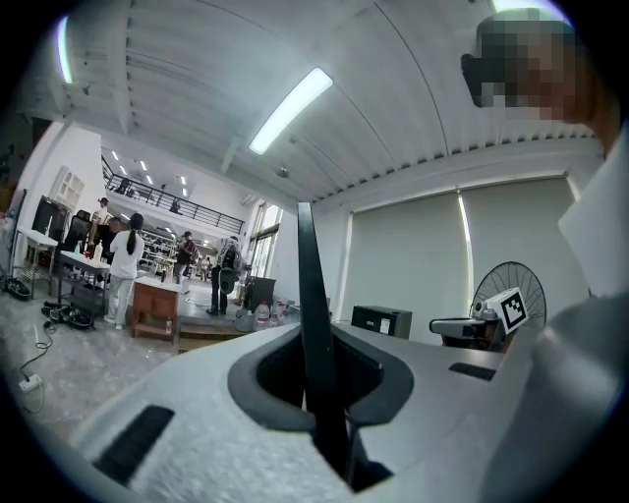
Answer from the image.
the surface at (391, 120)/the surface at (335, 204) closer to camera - the surface at (391, 120)
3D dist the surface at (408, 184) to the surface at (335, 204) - 4 ft
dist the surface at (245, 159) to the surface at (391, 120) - 7 ft
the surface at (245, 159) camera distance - 7 ft
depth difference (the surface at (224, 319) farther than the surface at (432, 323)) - 7 ft
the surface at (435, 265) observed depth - 5 ft
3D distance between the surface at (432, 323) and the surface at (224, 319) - 10 ft
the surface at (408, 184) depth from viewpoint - 6 ft
